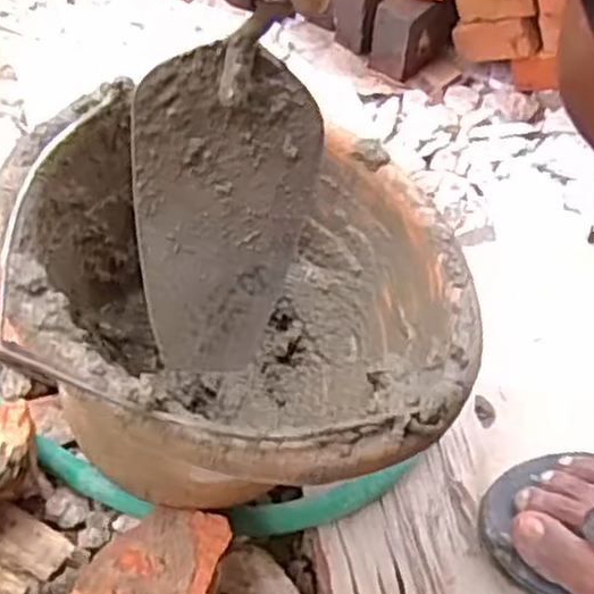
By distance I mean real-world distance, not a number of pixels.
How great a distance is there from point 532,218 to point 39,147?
453mm

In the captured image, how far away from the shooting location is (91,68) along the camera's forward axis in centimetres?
77.4

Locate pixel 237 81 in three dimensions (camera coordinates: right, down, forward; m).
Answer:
(-0.025, -0.092, 0.351)

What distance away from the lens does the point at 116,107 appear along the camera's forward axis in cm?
45.9

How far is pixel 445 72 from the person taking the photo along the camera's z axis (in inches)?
33.18

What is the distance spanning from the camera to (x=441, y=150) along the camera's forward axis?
783 mm

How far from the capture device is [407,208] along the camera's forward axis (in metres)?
0.501

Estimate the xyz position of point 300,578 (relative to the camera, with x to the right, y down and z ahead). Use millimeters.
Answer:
(2, 175, 528)

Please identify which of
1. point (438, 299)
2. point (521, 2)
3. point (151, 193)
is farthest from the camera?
point (521, 2)

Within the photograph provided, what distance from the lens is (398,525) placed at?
1.717ft

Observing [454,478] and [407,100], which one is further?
[407,100]

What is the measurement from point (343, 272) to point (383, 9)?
14.26 inches

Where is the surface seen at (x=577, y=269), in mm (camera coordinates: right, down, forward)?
(223, -22, 669)

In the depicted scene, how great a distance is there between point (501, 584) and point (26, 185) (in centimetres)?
35.8

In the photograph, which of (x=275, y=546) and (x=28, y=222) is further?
(x=275, y=546)

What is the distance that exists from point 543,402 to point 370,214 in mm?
190

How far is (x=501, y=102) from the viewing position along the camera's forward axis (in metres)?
0.819

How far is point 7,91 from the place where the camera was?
76.4 centimetres

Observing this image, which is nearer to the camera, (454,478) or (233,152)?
(233,152)

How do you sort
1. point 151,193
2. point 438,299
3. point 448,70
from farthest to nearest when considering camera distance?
point 448,70 → point 438,299 → point 151,193

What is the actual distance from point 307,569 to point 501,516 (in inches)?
4.95

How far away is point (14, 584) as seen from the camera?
491 millimetres

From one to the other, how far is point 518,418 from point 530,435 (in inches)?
0.56
